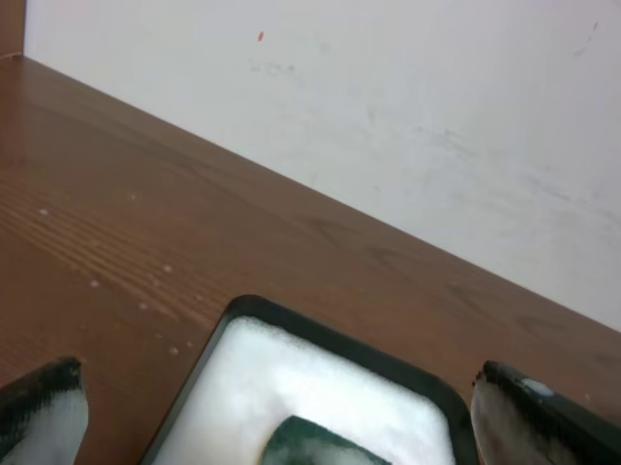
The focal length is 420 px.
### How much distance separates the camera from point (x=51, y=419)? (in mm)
About 78mm.

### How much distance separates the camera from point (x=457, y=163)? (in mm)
About 574mm.

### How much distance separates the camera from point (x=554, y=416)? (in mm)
About 73mm.

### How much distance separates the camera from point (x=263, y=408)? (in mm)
About 260mm.

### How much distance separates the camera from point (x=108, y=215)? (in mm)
About 387mm.

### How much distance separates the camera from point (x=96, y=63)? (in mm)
About 601mm.

